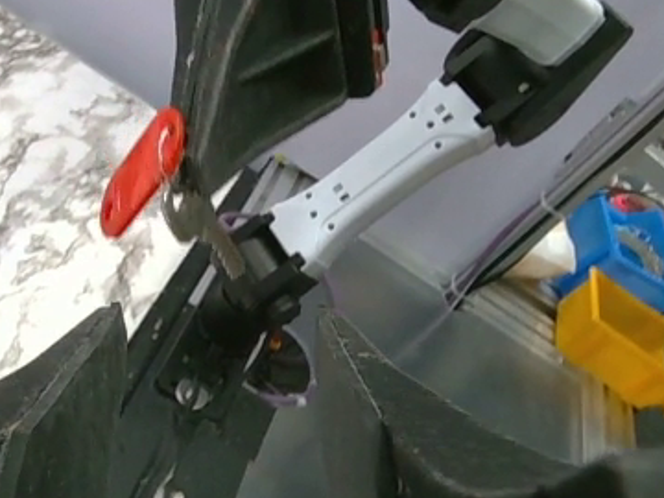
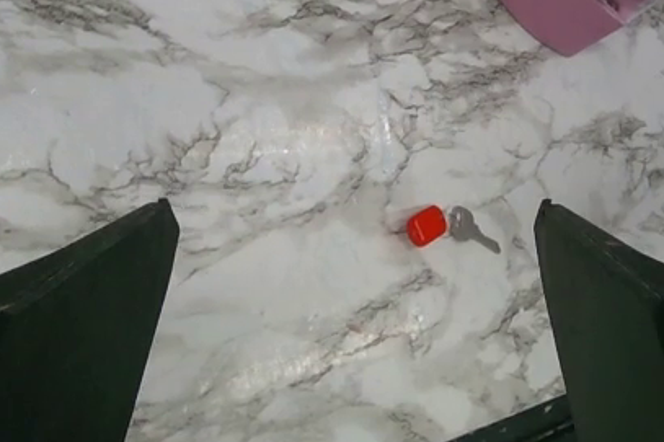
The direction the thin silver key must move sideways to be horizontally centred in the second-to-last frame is right.
